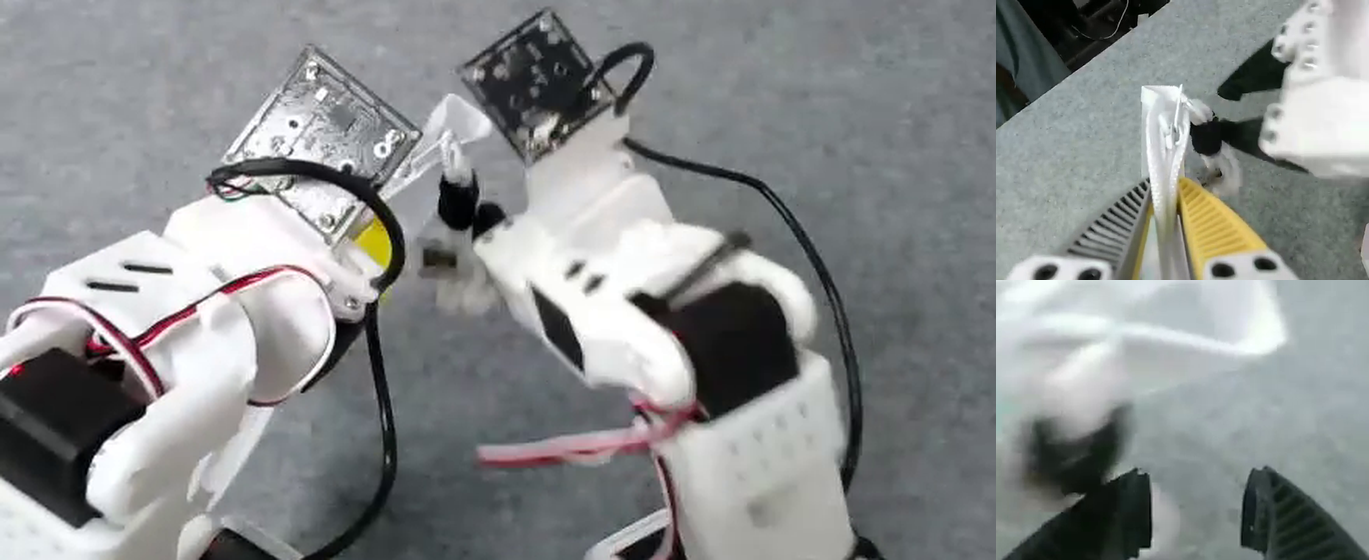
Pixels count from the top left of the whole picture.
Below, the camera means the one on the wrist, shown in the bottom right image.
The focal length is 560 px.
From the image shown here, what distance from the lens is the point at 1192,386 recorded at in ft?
1.15

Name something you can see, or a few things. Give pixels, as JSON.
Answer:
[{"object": "pouch", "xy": [1173, 317]}]

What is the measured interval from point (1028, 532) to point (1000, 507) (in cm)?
2.1

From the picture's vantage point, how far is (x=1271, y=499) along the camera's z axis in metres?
0.12

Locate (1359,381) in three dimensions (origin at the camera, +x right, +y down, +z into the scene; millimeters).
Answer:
(117, -25, 365)

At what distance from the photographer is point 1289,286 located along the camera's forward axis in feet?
1.26

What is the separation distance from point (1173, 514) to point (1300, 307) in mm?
167

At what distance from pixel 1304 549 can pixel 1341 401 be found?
0.27m

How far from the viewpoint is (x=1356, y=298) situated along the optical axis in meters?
0.39

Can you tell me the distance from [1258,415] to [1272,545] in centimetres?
24.6

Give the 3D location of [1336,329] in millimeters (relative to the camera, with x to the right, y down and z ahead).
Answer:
(105, -61, 376)

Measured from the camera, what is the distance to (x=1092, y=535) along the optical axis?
109mm

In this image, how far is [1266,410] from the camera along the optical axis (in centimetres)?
35.0

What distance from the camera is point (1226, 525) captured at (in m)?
0.33

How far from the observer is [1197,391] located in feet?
1.14
